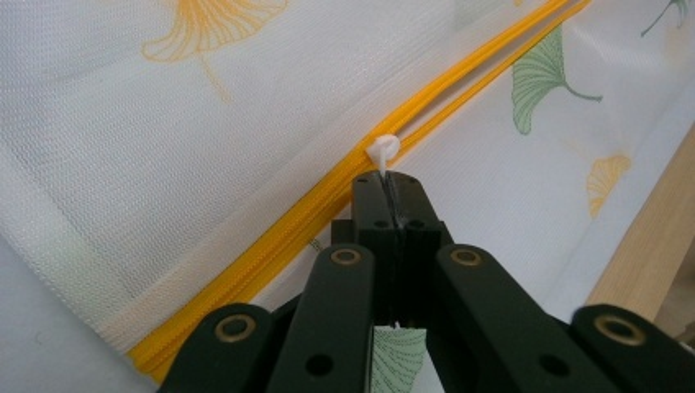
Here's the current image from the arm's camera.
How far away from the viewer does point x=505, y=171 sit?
The z-distance from the camera to point x=505, y=171 is 15.9cm.
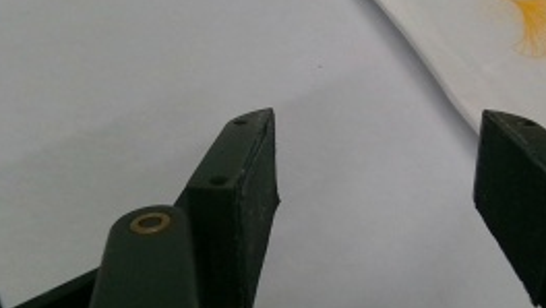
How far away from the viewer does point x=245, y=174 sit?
The z-distance from the camera to point x=245, y=174 is 8.2cm.
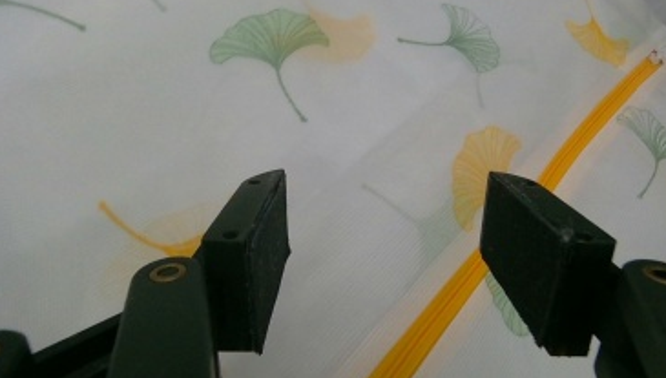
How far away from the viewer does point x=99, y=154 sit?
The z-distance from the camera to point x=99, y=154 is 15.3cm.
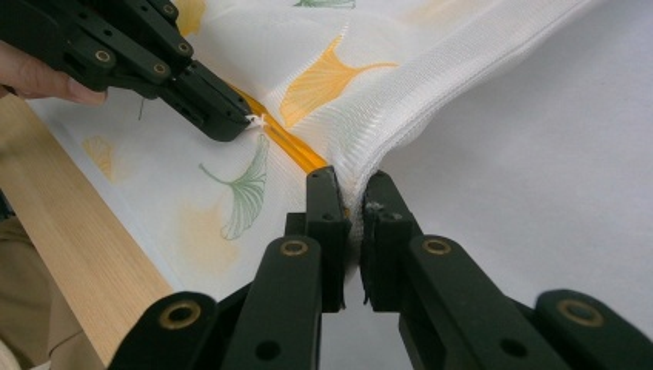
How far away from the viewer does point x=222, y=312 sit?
The z-distance from the camera to point x=222, y=312 is 6.1cm.
